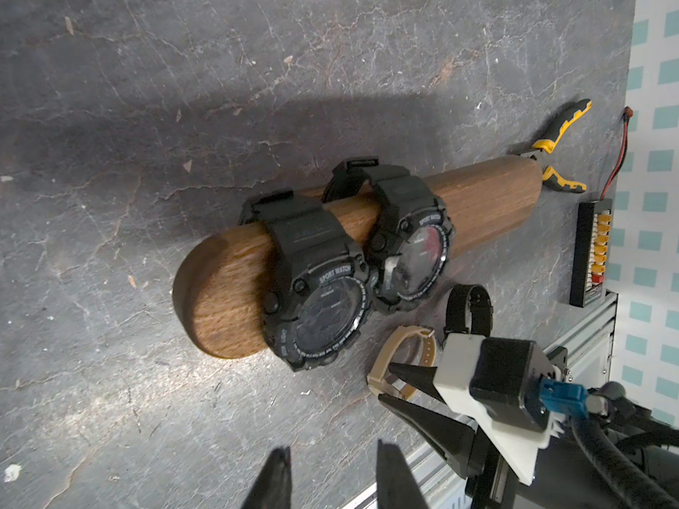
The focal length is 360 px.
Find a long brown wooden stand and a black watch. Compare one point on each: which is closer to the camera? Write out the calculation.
Long brown wooden stand: pixel (488, 192), depth ~ 21.8 cm
Black watch: pixel (315, 305), depth ~ 13.5 cm
Compare the depths: 13.5 < 21.8
Closer: black watch
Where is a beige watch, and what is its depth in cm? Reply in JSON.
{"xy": [403, 333], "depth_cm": 30.5}
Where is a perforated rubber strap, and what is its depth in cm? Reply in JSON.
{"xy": [467, 298], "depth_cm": 33.9}
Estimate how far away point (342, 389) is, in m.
0.288
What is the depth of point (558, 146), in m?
0.435
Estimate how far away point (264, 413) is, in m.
0.249
